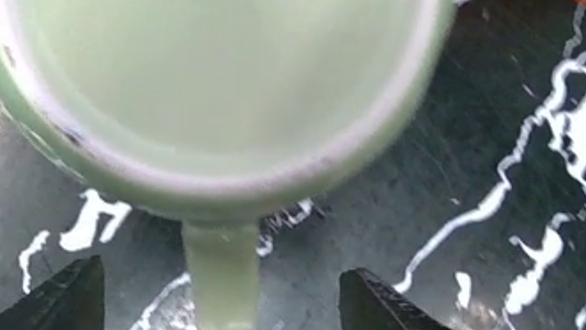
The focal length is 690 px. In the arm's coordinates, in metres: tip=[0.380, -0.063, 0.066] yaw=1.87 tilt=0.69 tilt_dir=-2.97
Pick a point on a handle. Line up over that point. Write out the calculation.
Handle: at (222, 258)
Going straight down, the gripper lands at: (214, 246)
Offset right in the image ≈ 0.002 m
Offset up in the image ≈ -0.003 m
Image right, in the arm's axes = (cos(yaw), sin(yaw)) = (cos(1.87), sin(1.87)) = (-0.295, 0.956)
Image up, in the arm's axes = (-sin(yaw), cos(yaw)) = (-0.956, -0.295)
Move = offset right * image right + offset up * image up = 0.002 * (-0.295, 0.956) + (-0.003) * (-0.956, -0.295) = (0.002, 0.003) m
Target = tip + move = (0.380, -0.063) + (0.002, 0.003) = (0.382, -0.060) m
Distance to move = sqrt(0.002^2 + 0.003^2) = 0.004 m
Lined up before the move (within 0.02 m)? 0.004 < 0.02, so yes
